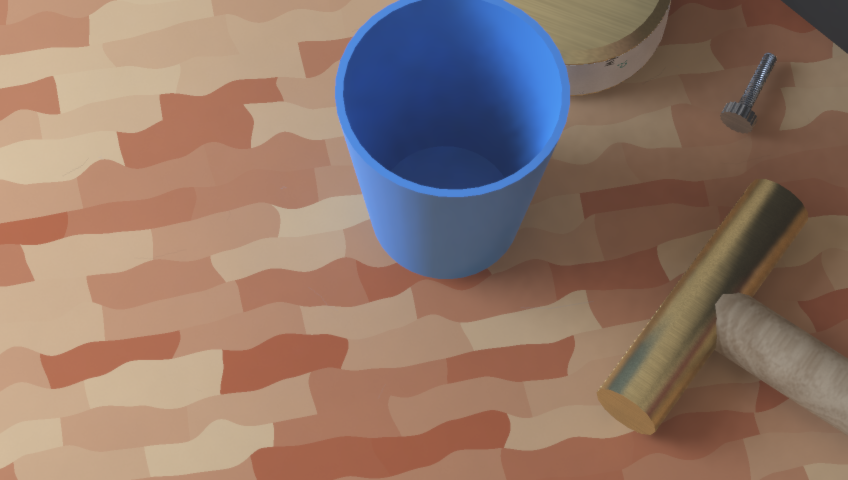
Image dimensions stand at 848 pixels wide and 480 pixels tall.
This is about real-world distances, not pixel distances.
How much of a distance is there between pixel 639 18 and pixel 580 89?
0.039m

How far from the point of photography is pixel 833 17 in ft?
3.311

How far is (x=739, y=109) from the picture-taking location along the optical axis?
3.285 ft

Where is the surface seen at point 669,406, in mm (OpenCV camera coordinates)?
(93, 63, 944)

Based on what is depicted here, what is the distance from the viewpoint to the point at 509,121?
969mm

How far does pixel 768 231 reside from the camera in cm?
96.6

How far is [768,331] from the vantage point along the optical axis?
94.8 centimetres

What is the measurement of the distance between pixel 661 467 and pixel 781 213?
0.110 metres

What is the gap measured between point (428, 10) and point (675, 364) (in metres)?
0.163

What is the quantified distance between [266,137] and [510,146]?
102 mm

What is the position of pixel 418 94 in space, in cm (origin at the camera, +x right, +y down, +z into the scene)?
(-0.2, -5.7, 96.9)

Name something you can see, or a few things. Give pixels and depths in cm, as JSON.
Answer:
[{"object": "hammer", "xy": [730, 324], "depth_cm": 95.1}]

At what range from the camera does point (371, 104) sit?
949 mm

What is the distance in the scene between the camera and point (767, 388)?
0.966 meters

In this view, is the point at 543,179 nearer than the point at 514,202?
No

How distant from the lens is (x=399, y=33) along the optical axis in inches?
36.65

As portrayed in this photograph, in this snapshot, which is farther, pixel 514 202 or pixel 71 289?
pixel 71 289
